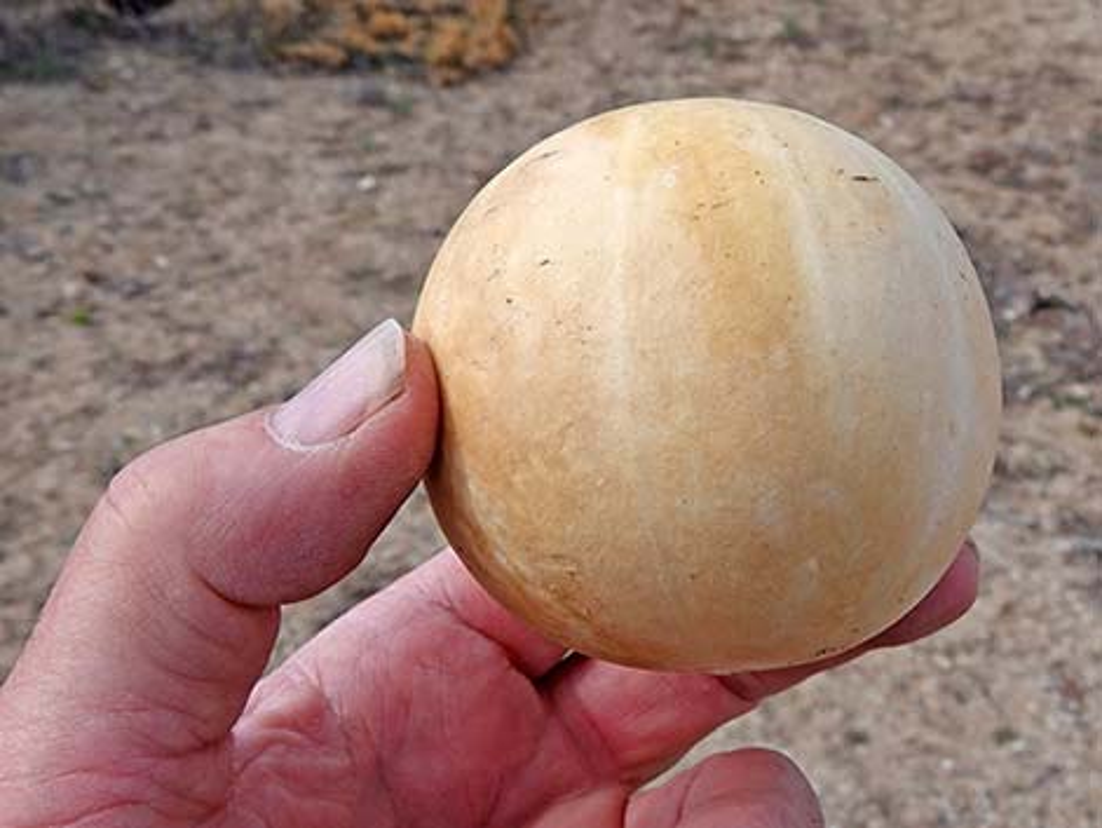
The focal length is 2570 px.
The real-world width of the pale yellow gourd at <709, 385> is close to 2.9 inches.
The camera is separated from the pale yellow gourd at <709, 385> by 12.6 inches.
